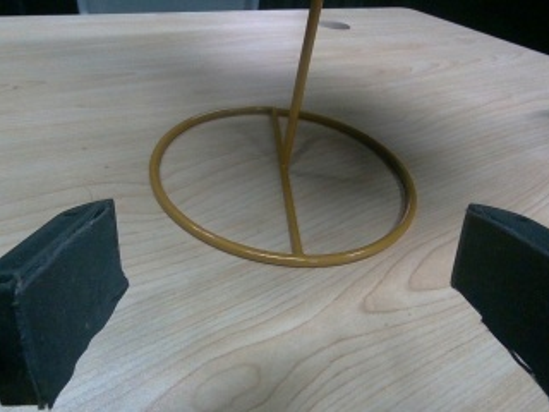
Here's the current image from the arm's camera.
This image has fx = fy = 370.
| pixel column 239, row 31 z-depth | 465 millimetres. |
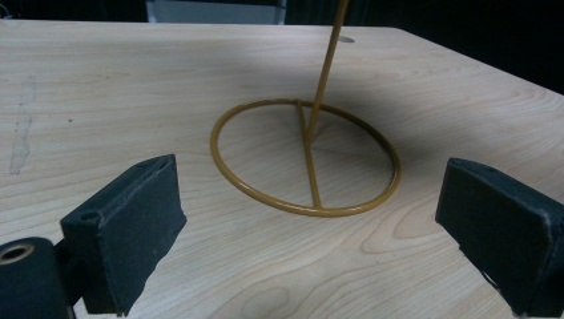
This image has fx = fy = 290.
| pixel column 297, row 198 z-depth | 200 millimetres. |
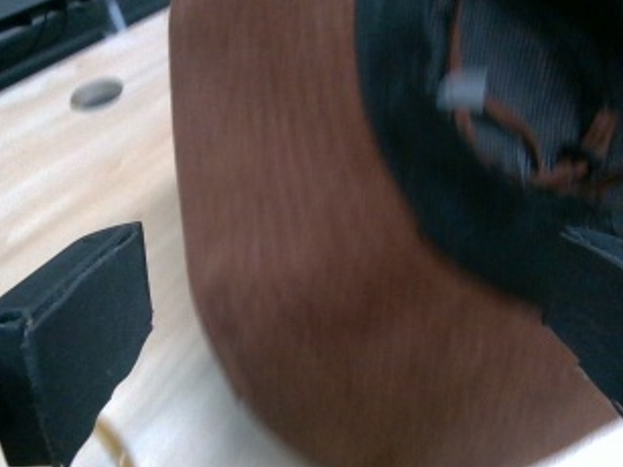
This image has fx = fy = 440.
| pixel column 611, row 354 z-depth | 78 millimetres. |
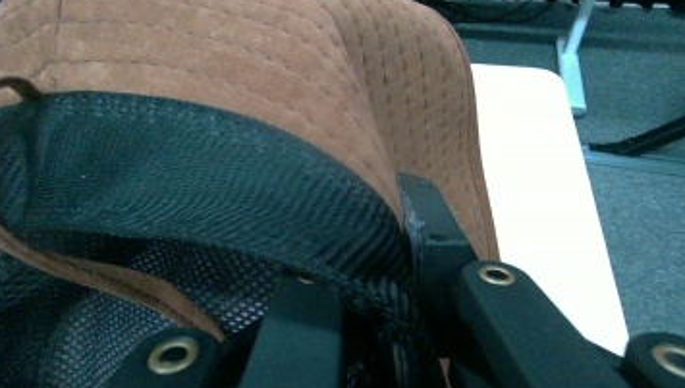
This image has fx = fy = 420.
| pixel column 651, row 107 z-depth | 1361 millimetres. |
